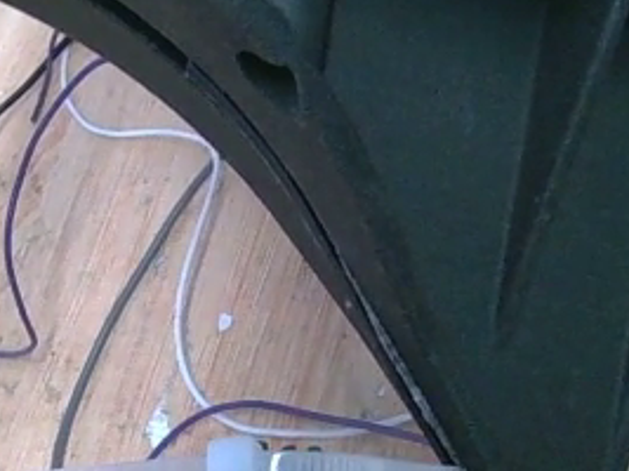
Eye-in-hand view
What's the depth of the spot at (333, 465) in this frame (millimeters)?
124 mm
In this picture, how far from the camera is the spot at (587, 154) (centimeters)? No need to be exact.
12 cm
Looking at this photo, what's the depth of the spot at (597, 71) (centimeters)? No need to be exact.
11 cm
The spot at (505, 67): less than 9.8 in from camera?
yes
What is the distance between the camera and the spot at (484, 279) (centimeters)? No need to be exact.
12 cm
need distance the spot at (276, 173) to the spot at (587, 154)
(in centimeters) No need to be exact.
4 cm
